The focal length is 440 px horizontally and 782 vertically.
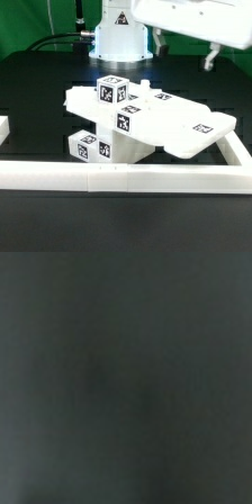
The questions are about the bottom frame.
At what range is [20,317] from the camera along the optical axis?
20.4cm

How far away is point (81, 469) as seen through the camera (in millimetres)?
213

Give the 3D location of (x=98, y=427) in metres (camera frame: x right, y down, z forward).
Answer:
(-0.013, 0.013, 0.208)

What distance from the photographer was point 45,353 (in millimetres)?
205

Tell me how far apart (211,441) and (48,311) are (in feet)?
0.272

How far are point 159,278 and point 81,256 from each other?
35 mm

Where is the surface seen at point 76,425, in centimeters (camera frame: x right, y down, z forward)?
(-2.4, 1.3, 21.0)

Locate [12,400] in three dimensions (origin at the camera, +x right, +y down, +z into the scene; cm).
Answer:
(-5.5, 0.6, 21.1)

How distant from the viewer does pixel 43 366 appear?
0.207m

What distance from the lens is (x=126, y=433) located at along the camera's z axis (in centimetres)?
20.7

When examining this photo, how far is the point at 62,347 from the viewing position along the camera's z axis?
0.204 metres

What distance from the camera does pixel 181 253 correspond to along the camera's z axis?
0.191 metres

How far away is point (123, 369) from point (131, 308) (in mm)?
17

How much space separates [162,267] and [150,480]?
0.190 feet

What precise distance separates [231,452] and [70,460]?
0.251ft

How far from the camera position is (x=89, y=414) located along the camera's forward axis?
0.208 meters

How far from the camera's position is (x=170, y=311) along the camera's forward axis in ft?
0.642

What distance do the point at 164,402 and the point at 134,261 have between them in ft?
0.129
